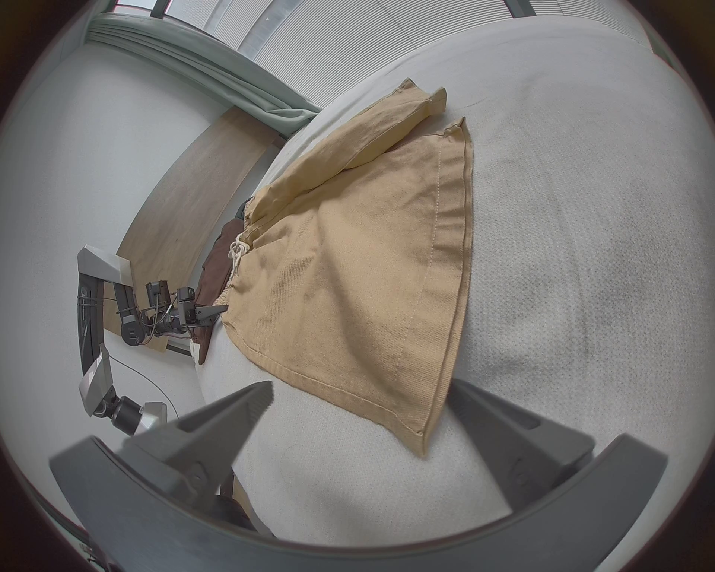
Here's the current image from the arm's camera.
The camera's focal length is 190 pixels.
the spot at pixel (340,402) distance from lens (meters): 0.113
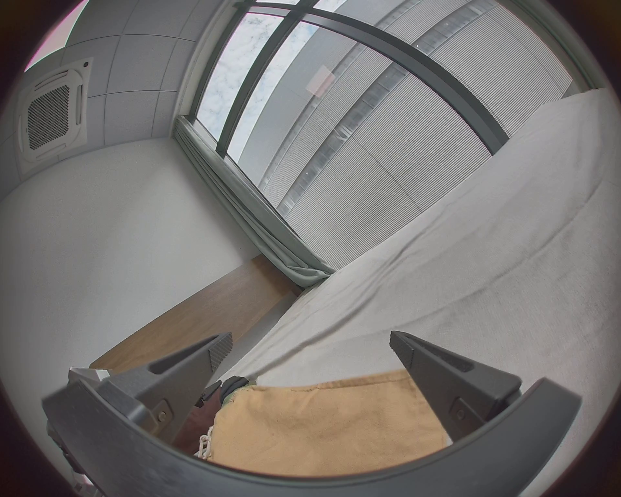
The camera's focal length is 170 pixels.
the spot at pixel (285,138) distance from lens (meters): 1.056
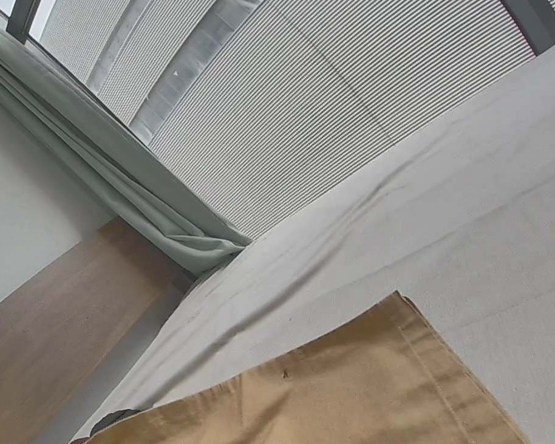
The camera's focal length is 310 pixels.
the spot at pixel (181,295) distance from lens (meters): 1.326
